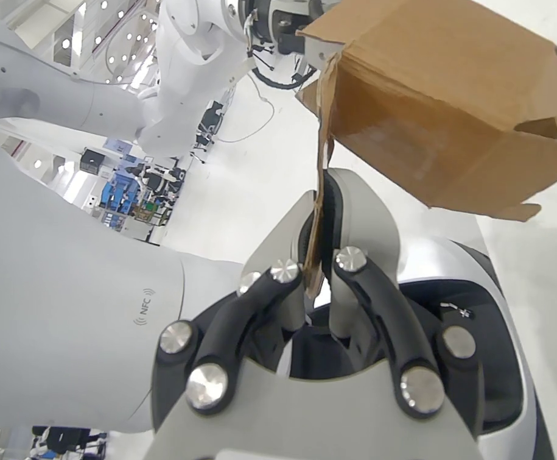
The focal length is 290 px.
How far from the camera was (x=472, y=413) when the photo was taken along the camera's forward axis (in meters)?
0.056

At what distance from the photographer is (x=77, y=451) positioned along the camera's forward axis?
3.743 m

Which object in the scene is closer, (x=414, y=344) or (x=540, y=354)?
(x=414, y=344)

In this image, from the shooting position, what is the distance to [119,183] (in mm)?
4399

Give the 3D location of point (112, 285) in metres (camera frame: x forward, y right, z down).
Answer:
(0.326, -0.171, 0.057)

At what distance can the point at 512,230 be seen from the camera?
254 mm

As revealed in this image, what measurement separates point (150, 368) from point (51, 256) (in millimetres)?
149

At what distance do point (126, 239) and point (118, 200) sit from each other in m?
4.598

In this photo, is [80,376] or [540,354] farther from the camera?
[80,376]

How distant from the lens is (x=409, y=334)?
2.63 inches

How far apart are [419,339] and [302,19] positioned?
22.7 centimetres

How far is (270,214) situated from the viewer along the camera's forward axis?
98.51 inches

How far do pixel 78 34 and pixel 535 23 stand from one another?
6.697 meters

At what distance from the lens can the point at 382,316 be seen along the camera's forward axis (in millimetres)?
72

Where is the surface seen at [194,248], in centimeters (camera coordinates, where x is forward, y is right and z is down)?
(372.6, -98.2, 21.8)

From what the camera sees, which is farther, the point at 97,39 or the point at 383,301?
the point at 97,39

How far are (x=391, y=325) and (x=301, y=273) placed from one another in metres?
0.028

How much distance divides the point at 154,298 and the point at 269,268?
11.60 inches

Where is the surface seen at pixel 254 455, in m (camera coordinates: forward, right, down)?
(0.054, -0.004, 0.038)

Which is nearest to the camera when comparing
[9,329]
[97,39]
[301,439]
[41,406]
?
[301,439]

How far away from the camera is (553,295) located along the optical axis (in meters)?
0.218

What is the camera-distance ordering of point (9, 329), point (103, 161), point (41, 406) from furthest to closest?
point (103, 161) > point (41, 406) > point (9, 329)

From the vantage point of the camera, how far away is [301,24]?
0.663 ft
